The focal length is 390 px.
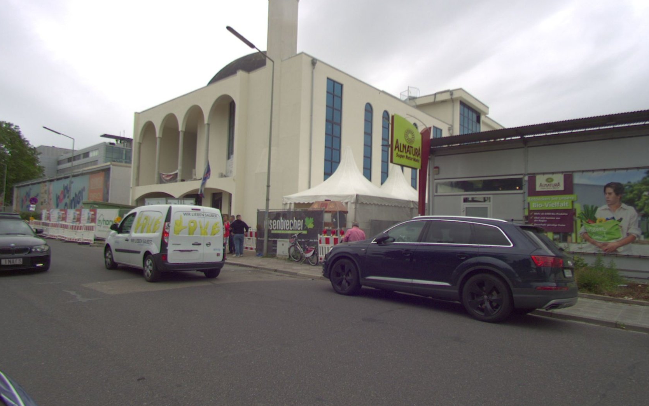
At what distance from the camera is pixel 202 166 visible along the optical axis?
33613 millimetres

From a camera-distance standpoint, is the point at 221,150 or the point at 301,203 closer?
the point at 301,203

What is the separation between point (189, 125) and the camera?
39.3 metres

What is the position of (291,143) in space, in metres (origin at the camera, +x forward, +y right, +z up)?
(24.29, -2.05, 3.63)

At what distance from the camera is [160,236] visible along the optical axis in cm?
847

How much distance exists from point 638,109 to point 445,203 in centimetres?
719

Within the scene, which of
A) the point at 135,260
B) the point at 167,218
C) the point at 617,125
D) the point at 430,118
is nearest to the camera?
the point at 167,218

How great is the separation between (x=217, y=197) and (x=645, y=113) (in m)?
29.8

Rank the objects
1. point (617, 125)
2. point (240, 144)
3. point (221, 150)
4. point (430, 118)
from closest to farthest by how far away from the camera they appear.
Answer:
point (617, 125)
point (240, 144)
point (221, 150)
point (430, 118)

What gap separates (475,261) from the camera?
251 inches

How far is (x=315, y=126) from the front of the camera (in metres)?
24.9

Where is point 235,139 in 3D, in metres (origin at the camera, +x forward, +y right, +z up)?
(27.09, -6.27, 4.34)

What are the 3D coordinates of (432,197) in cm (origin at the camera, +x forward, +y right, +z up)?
(1707, 472, 23)

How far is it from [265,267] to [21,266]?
21.7ft

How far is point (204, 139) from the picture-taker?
3361 centimetres

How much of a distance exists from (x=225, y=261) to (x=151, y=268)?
1682 millimetres

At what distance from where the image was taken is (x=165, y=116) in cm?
3510

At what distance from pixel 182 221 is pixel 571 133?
42.7 feet

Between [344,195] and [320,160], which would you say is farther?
[320,160]

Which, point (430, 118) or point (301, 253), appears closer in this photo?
point (301, 253)

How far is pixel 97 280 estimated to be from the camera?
886cm

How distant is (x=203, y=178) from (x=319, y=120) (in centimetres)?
1084

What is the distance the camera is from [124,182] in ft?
142
